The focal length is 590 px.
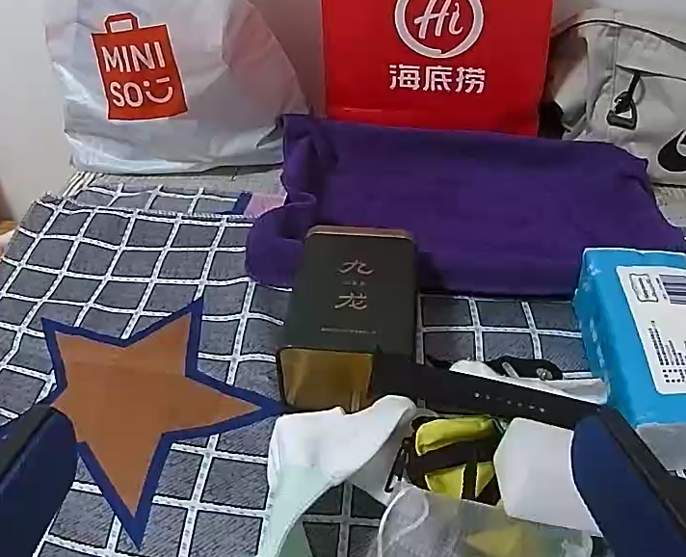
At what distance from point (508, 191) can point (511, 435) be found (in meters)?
0.333

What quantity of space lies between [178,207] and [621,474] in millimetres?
505

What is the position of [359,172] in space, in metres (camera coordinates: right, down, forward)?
(0.017, -0.106, 0.587)

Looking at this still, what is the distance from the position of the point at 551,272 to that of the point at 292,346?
0.213m

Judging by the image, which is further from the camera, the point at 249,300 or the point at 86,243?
the point at 86,243

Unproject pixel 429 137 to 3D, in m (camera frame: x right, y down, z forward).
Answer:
(0.089, -0.144, 0.591)

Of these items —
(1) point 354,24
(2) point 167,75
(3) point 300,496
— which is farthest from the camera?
(1) point 354,24

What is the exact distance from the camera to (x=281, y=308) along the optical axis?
444mm

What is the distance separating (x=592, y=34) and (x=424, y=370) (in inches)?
16.82

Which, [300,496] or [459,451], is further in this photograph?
[459,451]

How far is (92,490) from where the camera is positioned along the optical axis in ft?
1.043

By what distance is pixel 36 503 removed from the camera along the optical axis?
87 millimetres

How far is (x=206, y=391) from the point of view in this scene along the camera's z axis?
385 millimetres

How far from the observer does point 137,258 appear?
48.8 cm

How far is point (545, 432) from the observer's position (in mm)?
286

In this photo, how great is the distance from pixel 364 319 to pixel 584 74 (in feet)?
1.350

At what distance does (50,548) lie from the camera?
28.4 cm

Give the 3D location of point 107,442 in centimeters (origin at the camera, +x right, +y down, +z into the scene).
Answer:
(-14.8, 10.6, 34.5)

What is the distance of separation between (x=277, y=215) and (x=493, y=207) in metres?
0.209

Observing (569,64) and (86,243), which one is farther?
(569,64)

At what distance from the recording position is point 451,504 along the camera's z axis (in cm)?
27.4

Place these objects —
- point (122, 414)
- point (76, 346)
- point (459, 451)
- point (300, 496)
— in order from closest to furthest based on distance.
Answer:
1. point (300, 496)
2. point (459, 451)
3. point (122, 414)
4. point (76, 346)

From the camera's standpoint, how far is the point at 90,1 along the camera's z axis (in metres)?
0.452
